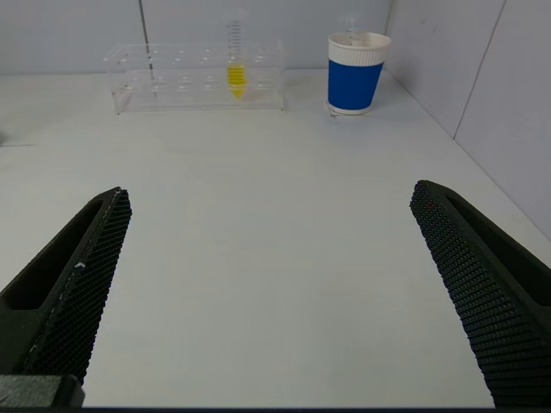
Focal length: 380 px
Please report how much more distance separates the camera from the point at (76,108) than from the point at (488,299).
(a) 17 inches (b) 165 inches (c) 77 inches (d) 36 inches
(a) 17 inches
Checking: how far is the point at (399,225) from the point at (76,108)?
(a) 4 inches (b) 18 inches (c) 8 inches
(b) 18 inches
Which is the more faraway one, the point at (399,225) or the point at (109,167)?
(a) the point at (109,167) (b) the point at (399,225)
(a) the point at (109,167)
